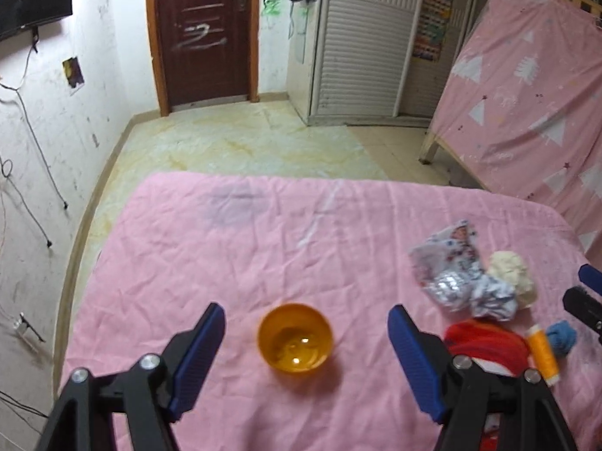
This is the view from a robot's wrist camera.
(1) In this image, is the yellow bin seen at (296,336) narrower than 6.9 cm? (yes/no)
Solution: Yes.
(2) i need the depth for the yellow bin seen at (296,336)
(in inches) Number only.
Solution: 6.2
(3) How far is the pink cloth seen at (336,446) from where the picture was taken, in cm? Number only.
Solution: 11.6
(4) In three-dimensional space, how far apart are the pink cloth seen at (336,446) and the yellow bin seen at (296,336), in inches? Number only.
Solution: 2.8
